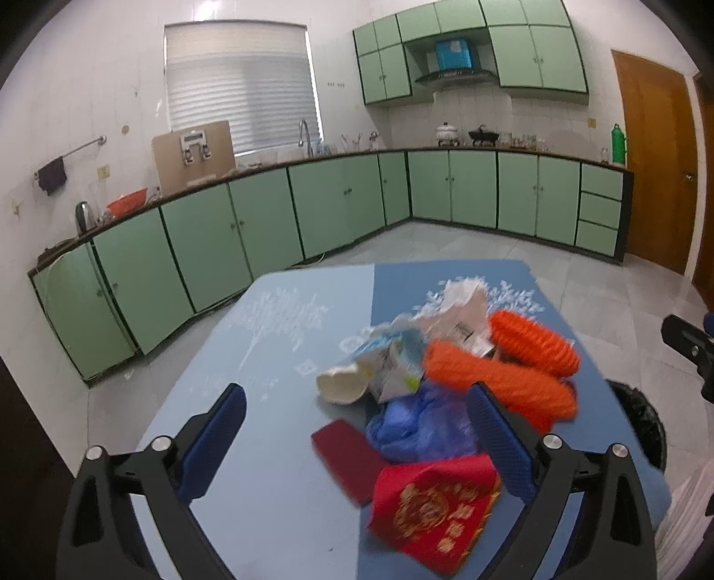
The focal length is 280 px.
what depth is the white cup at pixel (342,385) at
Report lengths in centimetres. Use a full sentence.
In this image, the depth of the white cup at pixel (342,385) is roughly 25.8cm.
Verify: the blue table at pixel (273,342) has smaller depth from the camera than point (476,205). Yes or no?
yes
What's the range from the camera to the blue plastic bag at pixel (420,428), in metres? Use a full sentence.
The estimated depth of the blue plastic bag at pixel (420,428) from the camera is 0.189m.
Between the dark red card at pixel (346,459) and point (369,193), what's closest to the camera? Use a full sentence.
Of the dark red card at pixel (346,459) and point (369,193), nearest the camera position is the dark red card at pixel (346,459).
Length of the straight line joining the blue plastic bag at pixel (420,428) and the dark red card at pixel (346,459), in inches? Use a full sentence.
The blue plastic bag at pixel (420,428) and the dark red card at pixel (346,459) are 2.8in apart.
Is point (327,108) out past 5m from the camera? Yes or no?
no
